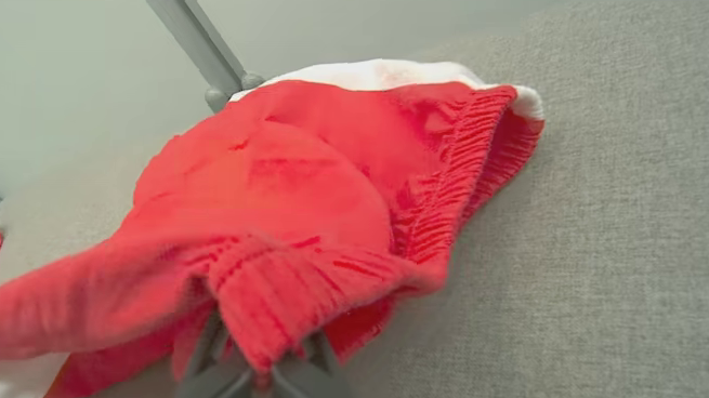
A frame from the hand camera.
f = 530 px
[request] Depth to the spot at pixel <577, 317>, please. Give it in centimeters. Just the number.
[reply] 17.0
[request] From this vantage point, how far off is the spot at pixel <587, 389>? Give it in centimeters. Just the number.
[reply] 15.5
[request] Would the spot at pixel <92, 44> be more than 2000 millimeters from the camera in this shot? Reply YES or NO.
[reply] NO.
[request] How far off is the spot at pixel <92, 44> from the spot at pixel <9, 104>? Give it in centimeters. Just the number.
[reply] 29.2
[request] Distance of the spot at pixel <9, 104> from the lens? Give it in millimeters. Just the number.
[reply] 908
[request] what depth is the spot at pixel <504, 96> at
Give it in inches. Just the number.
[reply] 8.0
